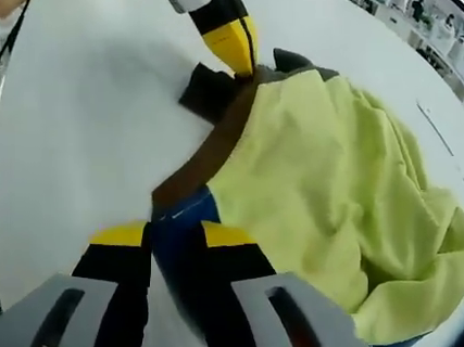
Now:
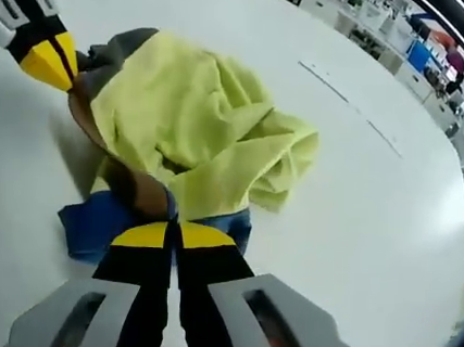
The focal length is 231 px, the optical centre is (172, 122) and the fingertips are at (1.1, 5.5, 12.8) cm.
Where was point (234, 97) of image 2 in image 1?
[409, 171]
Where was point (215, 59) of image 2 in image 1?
[388, 117]
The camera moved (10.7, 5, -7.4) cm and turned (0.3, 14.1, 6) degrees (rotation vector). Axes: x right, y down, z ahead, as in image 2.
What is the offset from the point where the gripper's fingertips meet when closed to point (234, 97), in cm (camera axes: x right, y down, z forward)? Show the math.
In image 1: (409, 171)
Lens distortion: too large to triangulate
Depth ≈ 24.7 cm
Right of the camera ≈ 6.8 cm
Down from the camera ≈ -2.8 cm
Offset = (right, down, depth) - fingertips = (6.8, -2.8, 24.7) - (1.1, 5.5, 12.8) = (5.7, -8.3, 11.9) cm
Between the fingers? no
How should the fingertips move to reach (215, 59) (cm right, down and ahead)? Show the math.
In image 1: (388, 117)
Lens distortion: too large to triangulate
Depth ≈ 27.8 cm
Right of the camera ≈ 5.4 cm
Down from the camera ≈ -8.0 cm
Offset = (right, down, depth) - fingertips = (5.4, -8.0, 27.8) - (1.1, 5.5, 12.8) = (4.3, -13.5, 15.0) cm
Between the fingers? no
